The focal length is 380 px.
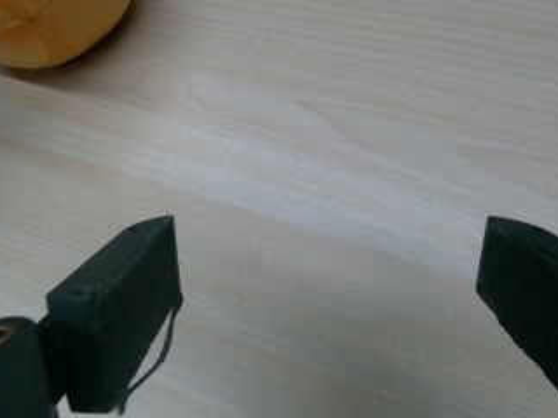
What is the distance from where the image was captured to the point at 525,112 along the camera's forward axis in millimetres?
190

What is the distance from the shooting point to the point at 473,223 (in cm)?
16.6

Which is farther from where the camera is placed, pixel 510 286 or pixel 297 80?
pixel 297 80

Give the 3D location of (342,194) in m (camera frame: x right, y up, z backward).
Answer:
(0.030, 0.007, -0.179)

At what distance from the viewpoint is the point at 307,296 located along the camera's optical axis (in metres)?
0.16

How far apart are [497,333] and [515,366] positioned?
13 mm

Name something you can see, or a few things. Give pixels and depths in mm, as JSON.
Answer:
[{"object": "orange plush", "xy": [23, 30], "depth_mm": 185}]

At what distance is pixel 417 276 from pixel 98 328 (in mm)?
130

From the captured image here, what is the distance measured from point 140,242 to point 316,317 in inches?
3.69

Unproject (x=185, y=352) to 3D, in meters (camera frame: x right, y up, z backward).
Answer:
(-0.037, -0.058, -0.154)

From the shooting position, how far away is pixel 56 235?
0.608 ft

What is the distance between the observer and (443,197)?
173mm

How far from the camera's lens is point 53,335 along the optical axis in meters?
0.07

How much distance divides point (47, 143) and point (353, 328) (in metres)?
0.19

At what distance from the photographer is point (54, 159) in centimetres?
20.6

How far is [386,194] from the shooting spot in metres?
0.18

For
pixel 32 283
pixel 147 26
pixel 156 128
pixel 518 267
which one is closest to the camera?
pixel 518 267

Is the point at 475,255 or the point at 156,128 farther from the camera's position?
the point at 156,128
